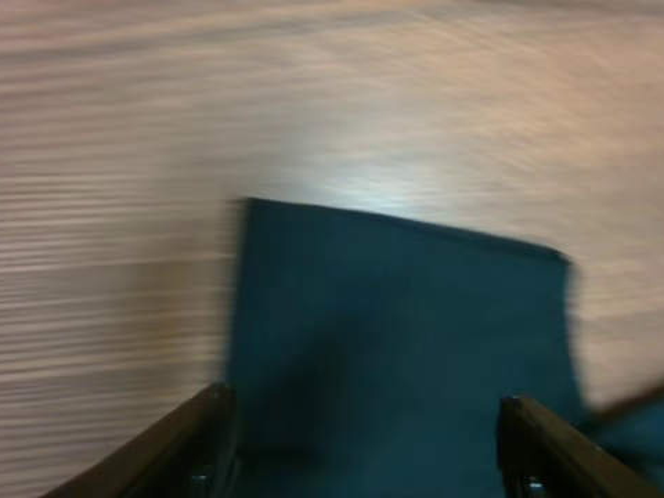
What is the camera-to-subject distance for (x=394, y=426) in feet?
0.649

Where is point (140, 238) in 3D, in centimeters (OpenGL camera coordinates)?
(-7.8, 0.4, -19.1)

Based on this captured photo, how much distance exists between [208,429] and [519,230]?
176 mm

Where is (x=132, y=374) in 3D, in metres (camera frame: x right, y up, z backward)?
(-0.080, -0.050, -0.187)

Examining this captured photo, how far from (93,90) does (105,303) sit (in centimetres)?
8.7

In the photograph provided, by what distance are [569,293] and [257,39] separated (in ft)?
0.619

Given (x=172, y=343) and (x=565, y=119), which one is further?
(x=565, y=119)

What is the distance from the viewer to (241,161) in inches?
7.76

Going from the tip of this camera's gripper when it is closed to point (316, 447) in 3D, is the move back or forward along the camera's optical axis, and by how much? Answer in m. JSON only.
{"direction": "forward", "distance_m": 0.098}

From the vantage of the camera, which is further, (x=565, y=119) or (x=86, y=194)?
(x=565, y=119)

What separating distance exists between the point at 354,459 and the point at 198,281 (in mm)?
102

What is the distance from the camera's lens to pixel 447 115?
21.0 cm

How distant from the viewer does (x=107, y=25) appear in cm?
19.3

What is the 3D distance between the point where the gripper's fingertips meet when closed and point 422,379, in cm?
11.3

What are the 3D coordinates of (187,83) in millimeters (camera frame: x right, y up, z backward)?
(-61, 70, -196)

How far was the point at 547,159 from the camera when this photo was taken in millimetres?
215

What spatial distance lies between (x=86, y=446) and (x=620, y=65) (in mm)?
306

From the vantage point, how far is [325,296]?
19.7 centimetres

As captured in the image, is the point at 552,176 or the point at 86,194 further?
the point at 552,176

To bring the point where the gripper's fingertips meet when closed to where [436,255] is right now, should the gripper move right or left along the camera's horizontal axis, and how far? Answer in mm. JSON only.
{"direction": "right", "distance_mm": 40}

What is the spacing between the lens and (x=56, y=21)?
0.191 m

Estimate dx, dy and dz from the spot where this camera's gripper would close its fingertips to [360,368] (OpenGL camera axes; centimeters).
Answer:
(0.5, -1.9, -10.2)

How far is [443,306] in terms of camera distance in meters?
0.202

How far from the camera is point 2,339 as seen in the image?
0.183 m

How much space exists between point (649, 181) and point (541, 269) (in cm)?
8.1
